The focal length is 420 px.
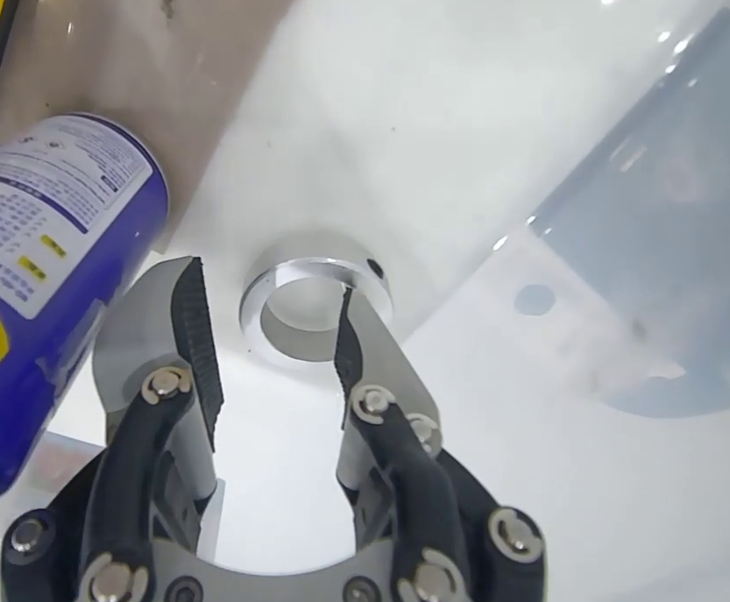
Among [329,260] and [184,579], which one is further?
[329,260]

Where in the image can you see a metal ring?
[315, 265]

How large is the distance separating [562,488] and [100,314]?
253 millimetres

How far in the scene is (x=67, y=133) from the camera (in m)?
0.088

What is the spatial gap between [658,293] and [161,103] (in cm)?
17.2

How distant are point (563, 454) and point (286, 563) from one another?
0.671 ft

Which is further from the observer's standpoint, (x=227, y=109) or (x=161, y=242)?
(x=161, y=242)

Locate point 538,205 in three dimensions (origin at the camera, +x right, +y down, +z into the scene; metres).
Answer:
(0.050, -0.028, 0.133)

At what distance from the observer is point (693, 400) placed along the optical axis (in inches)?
8.02

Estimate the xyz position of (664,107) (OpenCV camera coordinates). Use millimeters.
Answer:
(76, -49, 116)

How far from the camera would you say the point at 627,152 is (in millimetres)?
124

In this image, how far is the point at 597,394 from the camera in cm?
19.6

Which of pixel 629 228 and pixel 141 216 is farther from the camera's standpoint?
pixel 629 228

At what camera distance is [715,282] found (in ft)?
0.526

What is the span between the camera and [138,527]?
61mm

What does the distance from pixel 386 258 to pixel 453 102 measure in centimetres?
4.9

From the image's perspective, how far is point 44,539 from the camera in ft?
0.195

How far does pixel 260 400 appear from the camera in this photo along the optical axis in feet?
0.591
